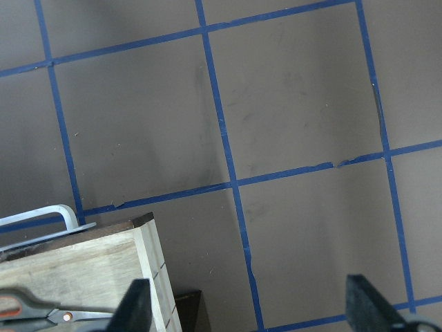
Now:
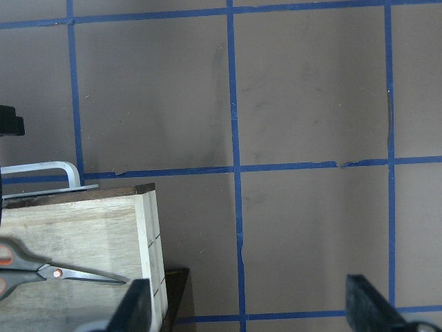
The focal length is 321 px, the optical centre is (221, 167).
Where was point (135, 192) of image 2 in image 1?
[132, 226]
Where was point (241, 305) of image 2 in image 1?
[258, 320]
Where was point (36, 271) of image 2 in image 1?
[46, 317]
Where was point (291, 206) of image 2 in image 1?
[293, 213]
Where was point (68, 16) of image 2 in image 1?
[47, 58]
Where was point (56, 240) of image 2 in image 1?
[62, 283]
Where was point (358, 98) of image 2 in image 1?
[343, 96]
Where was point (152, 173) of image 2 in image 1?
[150, 200]
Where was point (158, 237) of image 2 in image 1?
[163, 266]
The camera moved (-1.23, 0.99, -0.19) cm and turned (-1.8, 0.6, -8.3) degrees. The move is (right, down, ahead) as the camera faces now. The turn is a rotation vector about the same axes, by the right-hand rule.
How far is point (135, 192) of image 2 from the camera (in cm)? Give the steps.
Same point in image 1: (132, 226)
Lens distortion: small
Without the rotation = (132, 226) rotated by (1.8, -0.6, 8.3) degrees = (122, 202)
Shift in x = 122 - 135 = -13 px
Pixels from centre = 122 - 221 = -99 px
Depth = (focal length * move right - pixels from centre * move ahead) / shift = (321 * (-1.23) - (-99) * (-0.19)) / (-13) = (-394.83 - 18.81) / (-13) = -413.64 / (-13) = 31.8 cm
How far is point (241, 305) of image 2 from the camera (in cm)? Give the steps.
Same point in image 1: (258, 320)
Lens distortion: small
Without the rotation = (258, 320) rotated by (1.8, -0.6, 8.3) degrees = (233, 311)
Shift in x = 233 - 241 = -8 px, too small to triangulate
Depth: about 51.4 cm
